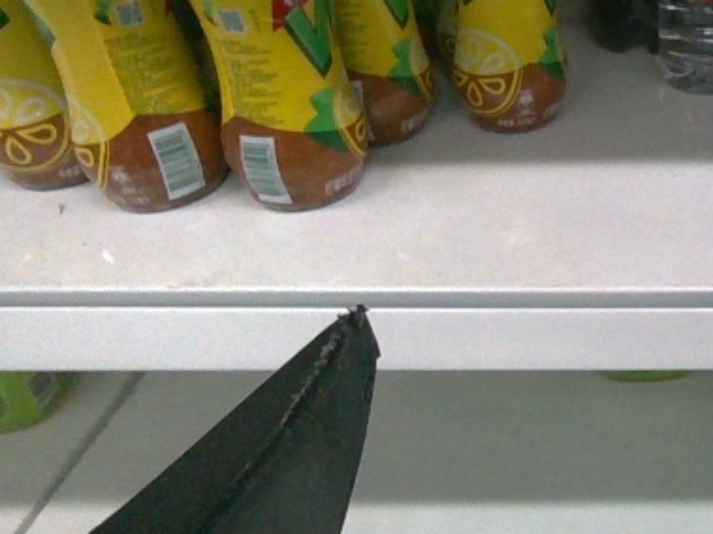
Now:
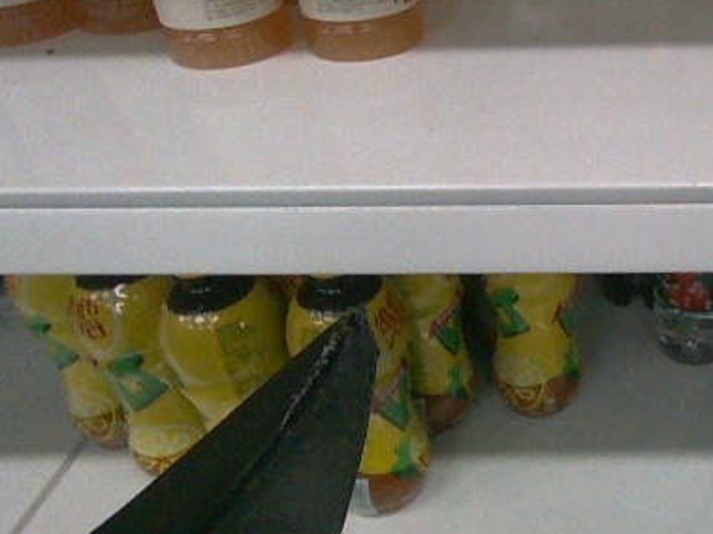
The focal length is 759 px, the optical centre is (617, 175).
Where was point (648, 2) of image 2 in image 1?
out of view
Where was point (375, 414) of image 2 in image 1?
[279, 29]
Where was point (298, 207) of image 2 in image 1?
out of view
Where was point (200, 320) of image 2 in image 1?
out of view
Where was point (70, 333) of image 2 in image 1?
out of view
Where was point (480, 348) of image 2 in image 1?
[439, 61]
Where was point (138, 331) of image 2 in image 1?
out of view
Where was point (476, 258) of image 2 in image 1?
out of view
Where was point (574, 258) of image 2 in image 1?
out of view
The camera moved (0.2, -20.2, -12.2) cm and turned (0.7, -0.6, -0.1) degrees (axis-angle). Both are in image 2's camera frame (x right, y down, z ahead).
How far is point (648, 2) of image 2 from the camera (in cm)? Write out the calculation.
Match in image 1: out of view, so can't triangulate
Estimated depth ≈ 47.8 cm
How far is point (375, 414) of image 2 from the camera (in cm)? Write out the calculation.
Match in image 1: (279, 29)
Lens distortion: small
Corrected for the turn = (279, 29) rotated by (-0.7, 0.6, 0.1) degrees = (289, 39)
Parallax in y = 39 - 414 = -375 px
Pixels from centre = 39 - 175 = -136 px
Depth = (focal length × move down - pixels from centre × move ahead) / parallax = (759 × (-20.2) - (-136) × (-12.2)) / (-375) = (-15331.8 - 1659.2) / (-375) = -16991 / (-375) = 45.3 cm
